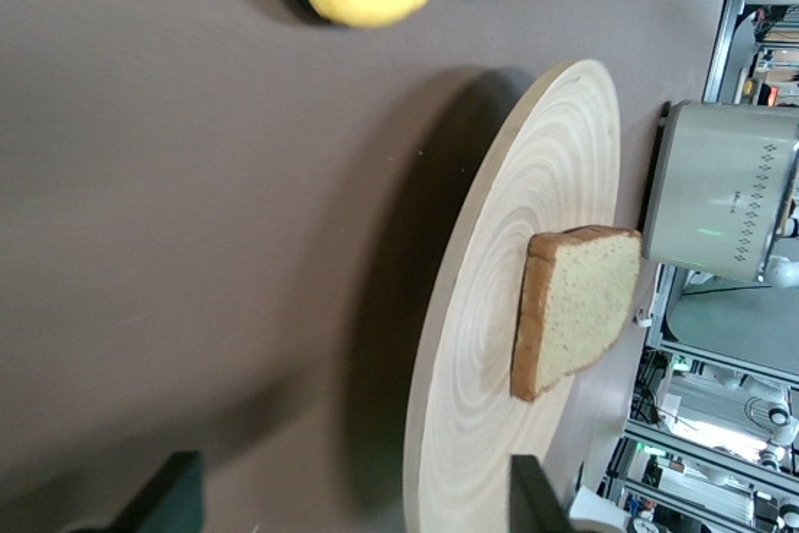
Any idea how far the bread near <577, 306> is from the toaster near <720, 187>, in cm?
60.0 centimeters
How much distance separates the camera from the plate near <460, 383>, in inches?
10.9 inches
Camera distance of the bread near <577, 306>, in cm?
35.4 centimeters
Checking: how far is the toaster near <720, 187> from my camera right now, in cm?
81.3 centimeters
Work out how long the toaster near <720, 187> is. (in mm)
252 millimeters
